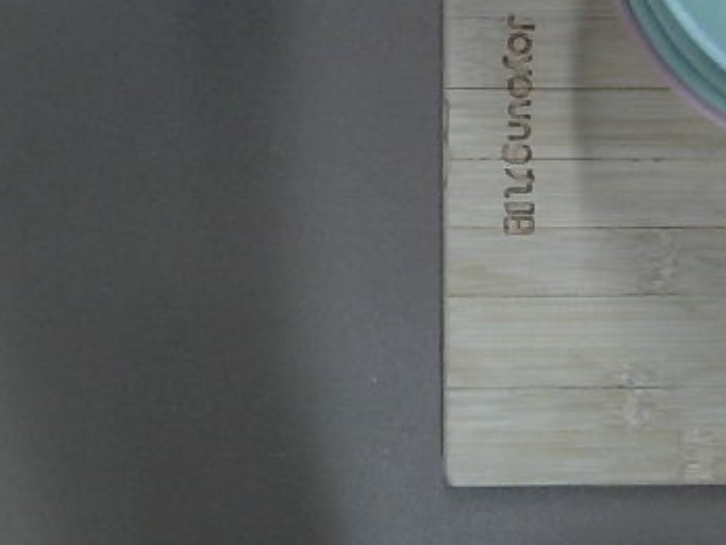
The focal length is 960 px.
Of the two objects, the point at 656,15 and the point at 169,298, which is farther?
the point at 169,298

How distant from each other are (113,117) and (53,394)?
0.319 ft

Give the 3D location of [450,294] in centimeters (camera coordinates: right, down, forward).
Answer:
(2.9, 0.7, 32.2)

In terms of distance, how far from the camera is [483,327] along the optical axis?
32.2cm

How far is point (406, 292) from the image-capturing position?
32.8cm

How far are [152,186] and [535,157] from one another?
12.9cm

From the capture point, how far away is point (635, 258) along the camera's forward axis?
316 mm

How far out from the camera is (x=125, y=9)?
318 millimetres

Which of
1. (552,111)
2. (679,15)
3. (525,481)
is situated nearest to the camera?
(679,15)

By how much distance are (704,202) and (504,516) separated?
128mm

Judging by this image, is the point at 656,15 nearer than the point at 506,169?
Yes

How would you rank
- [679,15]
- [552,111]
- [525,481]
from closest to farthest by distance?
[679,15] → [552,111] → [525,481]

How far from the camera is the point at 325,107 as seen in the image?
1.049 feet

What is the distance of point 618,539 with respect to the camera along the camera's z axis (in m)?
0.338

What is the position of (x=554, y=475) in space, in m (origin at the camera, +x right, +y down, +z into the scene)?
(0.065, 0.068, 0.329)

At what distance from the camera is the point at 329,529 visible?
34.3 cm

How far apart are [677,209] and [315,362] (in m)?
0.132

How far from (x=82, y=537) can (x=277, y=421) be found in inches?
3.13

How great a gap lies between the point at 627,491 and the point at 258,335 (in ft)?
0.452

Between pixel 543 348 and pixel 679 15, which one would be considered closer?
pixel 679 15

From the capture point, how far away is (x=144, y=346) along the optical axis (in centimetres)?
33.6

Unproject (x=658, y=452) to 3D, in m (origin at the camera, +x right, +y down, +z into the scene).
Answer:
(0.100, 0.061, 0.326)

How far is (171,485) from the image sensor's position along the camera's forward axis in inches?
13.52
